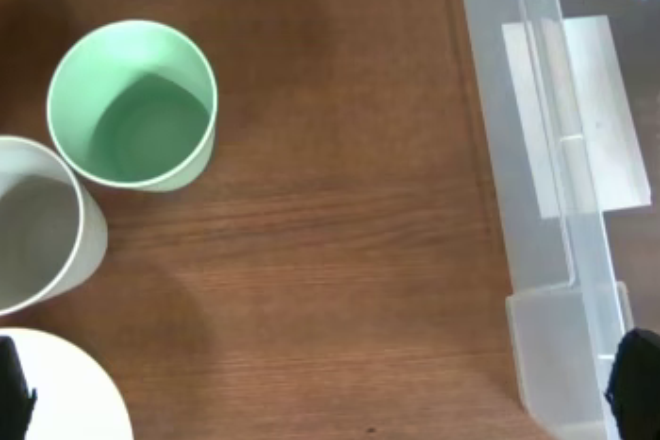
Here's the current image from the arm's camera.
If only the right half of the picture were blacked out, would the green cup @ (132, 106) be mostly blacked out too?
No
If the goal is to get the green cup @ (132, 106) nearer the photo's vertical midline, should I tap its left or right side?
Left
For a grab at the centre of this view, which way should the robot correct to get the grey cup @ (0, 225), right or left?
Left
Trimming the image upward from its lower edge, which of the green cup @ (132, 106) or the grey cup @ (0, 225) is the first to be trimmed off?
The grey cup
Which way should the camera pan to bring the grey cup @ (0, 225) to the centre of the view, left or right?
Left
